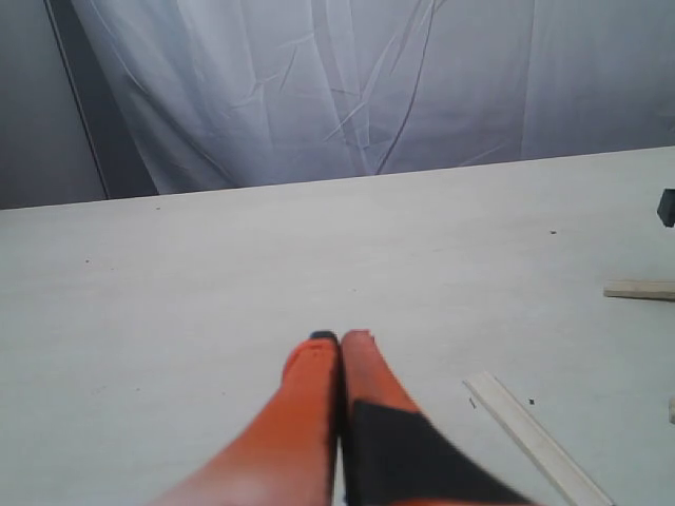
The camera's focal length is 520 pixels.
1. From the fingertips, how would one move along the gripper's axes to arrive at the wooden stick located at column 540, row 447?
[A] left 12.3cm; up 16.5cm; forward 15.2cm
[B] right 12.3cm; up 16.5cm; forward 15.2cm
[C] right 12.3cm; down 16.5cm; forward 15.2cm
[D] left 12.3cm; down 16.5cm; forward 15.2cm
C
